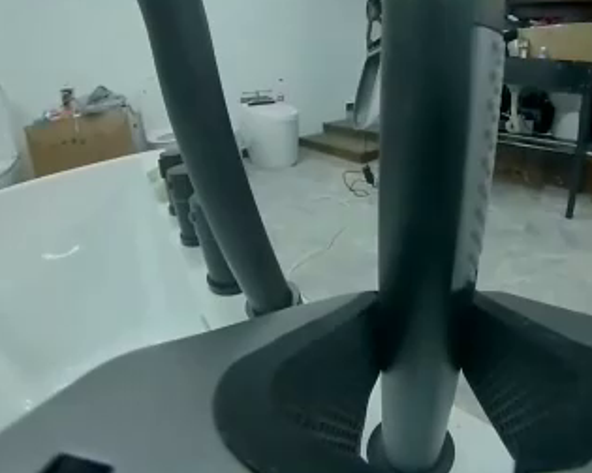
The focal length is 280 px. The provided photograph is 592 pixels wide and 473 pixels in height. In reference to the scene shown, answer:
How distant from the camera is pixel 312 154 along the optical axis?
347.4 centimetres

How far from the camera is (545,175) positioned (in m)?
1.841

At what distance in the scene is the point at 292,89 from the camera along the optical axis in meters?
3.598

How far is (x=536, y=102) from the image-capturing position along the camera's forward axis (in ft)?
6.056

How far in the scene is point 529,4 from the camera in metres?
2.392

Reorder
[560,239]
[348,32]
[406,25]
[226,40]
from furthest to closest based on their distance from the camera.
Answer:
[348,32], [226,40], [560,239], [406,25]

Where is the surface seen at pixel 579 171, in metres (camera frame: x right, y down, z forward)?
(1.799, -0.317, 1.192)

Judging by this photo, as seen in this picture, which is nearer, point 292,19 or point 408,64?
point 408,64

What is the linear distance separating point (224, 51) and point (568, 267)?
12.314ft

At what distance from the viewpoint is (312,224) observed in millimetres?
1980

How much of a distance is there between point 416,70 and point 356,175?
269.8 centimetres

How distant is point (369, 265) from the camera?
4.932 ft

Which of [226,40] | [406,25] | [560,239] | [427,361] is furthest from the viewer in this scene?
[226,40]

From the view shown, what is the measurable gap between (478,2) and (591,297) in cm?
156.7

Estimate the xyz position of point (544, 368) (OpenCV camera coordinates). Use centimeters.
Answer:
(7.4, 5.1, 7.0)

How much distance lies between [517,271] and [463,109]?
1546mm

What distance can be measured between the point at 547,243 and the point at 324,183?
189.7 cm

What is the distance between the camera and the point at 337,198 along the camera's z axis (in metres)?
2.280

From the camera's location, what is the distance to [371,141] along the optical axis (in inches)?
126.96

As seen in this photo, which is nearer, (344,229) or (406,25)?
(406,25)

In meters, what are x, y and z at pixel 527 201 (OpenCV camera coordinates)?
(1.741, -0.177, 1.701)

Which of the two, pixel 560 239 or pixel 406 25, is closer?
pixel 406 25

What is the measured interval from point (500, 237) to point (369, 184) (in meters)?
1.253
